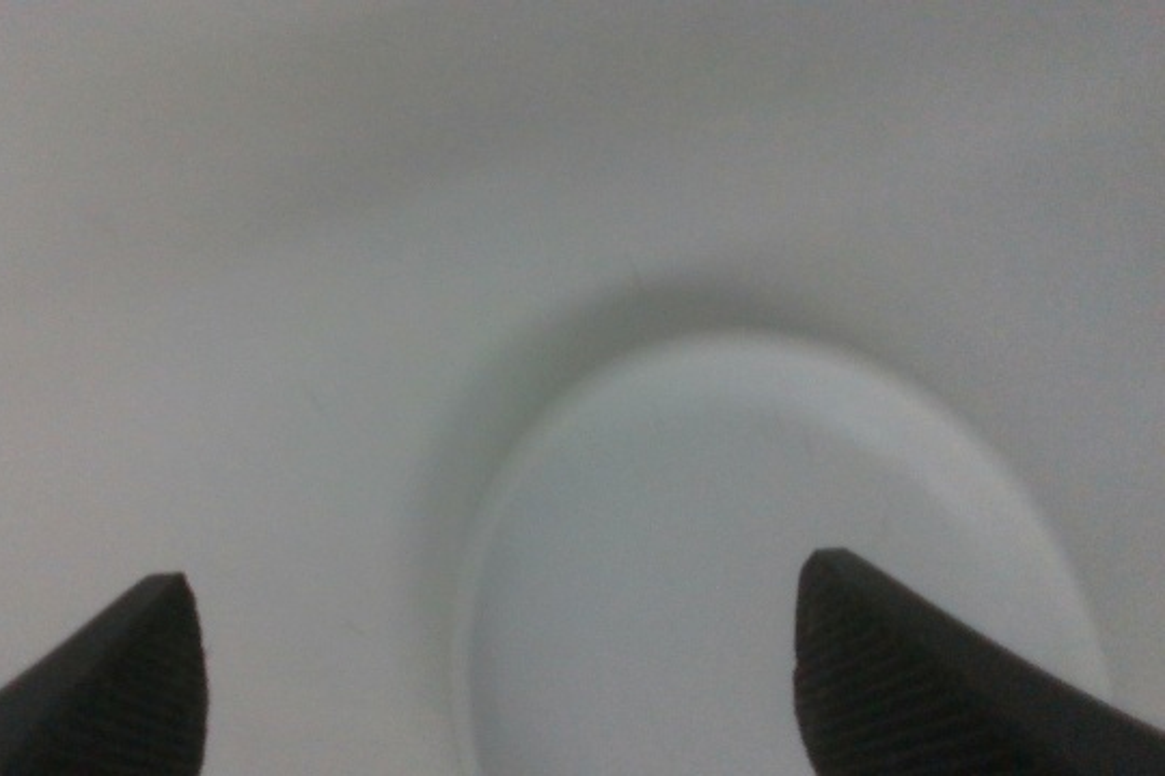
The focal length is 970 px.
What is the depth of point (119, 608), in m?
0.105
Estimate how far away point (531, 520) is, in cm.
29.4
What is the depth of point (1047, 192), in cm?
38.1
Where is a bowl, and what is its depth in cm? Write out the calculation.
Pixel: (758, 583)
Endpoints: (475, 553), (1062, 553)
Apparent size = 1062 - 475 = 587 px
True size ≈ 19.2 cm
Distance = focal length * true size / apparent size = 970 * 19.2 / 587 = 31.7 cm
